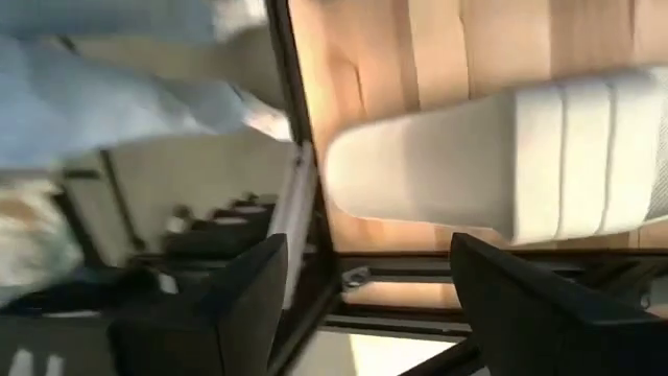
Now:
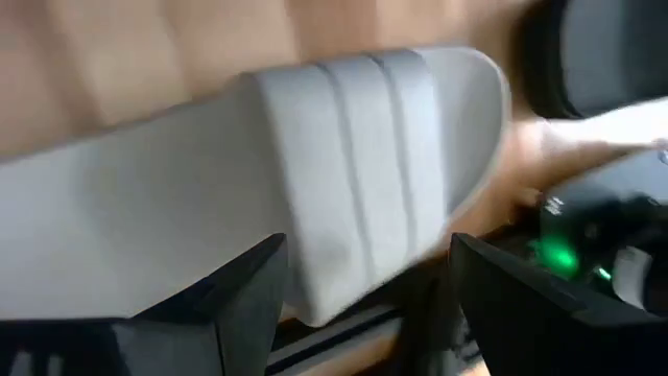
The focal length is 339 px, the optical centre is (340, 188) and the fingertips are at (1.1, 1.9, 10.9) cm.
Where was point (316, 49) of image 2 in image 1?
[569, 62]
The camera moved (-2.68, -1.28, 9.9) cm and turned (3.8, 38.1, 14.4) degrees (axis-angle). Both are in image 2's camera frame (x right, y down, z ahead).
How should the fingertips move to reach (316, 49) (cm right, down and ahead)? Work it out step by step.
Same point in image 1: (569, 62)
Lens distortion: small
Without the rotation = (569, 62) rotated by (-3.8, -38.1, -14.4) degrees = (288, 86)
Shift in y = 86 - 49 = 37 px
Pixels from centre = 86 - 188 = -102 px
Depth = (focal length × move down - pixels from centre × move ahead) / shift = (339 × (-1.28) - (-102) × 9.9) / 37 = (-433.92 - (-1009.8)) / 37 = 575.88 / 37 = 15.6 cm
Right of the camera = (x - centre x) × depth / focal length = (316 - 340) × 15.6 / 339 = -1.1 cm
Down from the camera = (y - centre y) × depth / focal length = (49 - 188) × 15.6 / 339 = -6.4 cm
Offset = (right, down, depth) - fingertips = (-1.1, -6.4, 15.6) - (1.1, 1.9, 10.9) = (-2.2, -8.3, 4.7) cm
Would closing now pinch that exact spot? no
